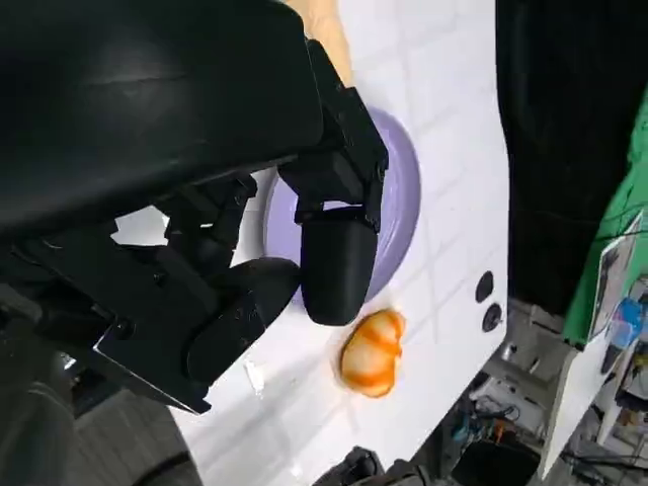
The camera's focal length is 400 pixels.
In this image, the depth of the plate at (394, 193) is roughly 41 centimeters.
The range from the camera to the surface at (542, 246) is 85 centimeters.
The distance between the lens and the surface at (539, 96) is 78 centimeters.
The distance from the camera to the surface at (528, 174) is 84 centimeters.
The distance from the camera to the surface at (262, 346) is 35 centimeters.
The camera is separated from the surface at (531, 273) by 89 centimeters.
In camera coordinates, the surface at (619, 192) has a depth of 72 centimeters.
